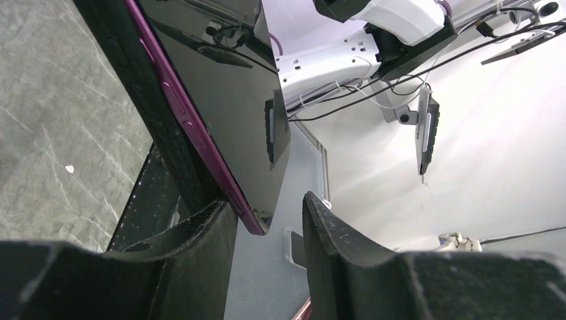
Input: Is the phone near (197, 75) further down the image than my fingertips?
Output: No.
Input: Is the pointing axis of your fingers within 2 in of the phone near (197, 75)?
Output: No.
